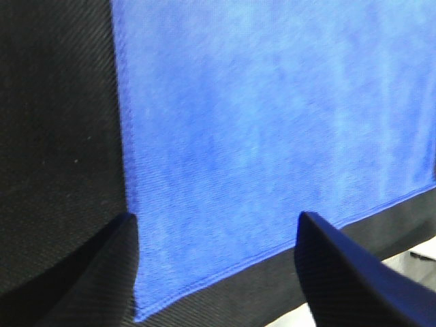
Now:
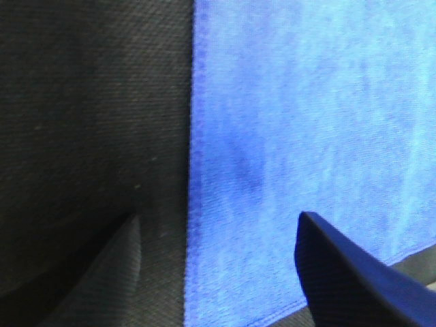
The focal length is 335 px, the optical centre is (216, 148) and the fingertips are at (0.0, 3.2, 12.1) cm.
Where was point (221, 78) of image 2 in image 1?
[142, 71]
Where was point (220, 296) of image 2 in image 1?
[162, 255]
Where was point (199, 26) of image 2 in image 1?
[118, 29]
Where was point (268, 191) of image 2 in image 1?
[200, 166]
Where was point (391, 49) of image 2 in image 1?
[302, 44]
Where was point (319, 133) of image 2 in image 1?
[242, 116]
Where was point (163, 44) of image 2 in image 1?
[88, 44]
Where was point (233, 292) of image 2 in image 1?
[175, 253]
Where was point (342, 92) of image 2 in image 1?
[259, 81]
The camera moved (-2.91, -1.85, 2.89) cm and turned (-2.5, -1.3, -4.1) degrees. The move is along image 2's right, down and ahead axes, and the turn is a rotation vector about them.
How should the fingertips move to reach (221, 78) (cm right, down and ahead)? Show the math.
Match in image 1: (142, 71)
Lens distortion: small
With the camera's turn undone = (142, 71) rotated by (2.5, 1.3, 4.1) degrees = (155, 51)
Parallax in x = 155 − 221 = -66 px
Pixels from centre = 155 − 216 = -61 px
Depth = (focal length × move right − pixels from centre × move ahead) / parallax = (335 × (-2.91) − (-61) × 2.89) / (-66) = (-974.85 − (-176.29)) / (-66) = -798.56 / (-66) = 12.1 cm
Right of the camera = (x − centre x) × depth / focal length = (221 − 216) × 12.1 / 335 = 0.2 cm
Down from the camera = (y − centre y) × depth / focal length = (78 − 148) × 12.1 / 335 = -2.5 cm
Offset = (right, down, depth) − fingertips = (0.2, -2.5, 12.1) − (0.0, 3.2, 12.1) = (0.2, -5.7, 0.0) cm
Between the fingers? no
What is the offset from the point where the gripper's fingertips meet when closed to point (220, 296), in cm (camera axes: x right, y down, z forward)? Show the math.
Match in image 1: (162, 255)
Lens distortion: small
With the camera's turn undone = (162, 255) rotated by (2.5, 1.3, 4.1) degrees = (164, 235)
Parallax in y = 235 − 296 = -61 px
Pixels from centre = 235 − 148 = 87 px
Depth = (focal length × move down − pixels from centre × move ahead) / parallax = (335 × (-1.85) − 87 × 2.89) / (-61) = (-619.75 − 251.43) / (-61) = -871.18 / (-61) = 14.3 cm
Right of the camera = (x − centre x) × depth / focal length = (220 − 216) × 14.3 / 335 = 0.2 cm
Down from the camera = (y − centre y) × depth / focal length = (296 − 148) × 14.3 / 335 = 6.3 cm
Offset = (right, down, depth) − fingertips = (0.2, 6.3, 14.3) − (0.0, 3.2, 12.1) = (0.2, 3.1, 2.2) cm
Between the fingers? no
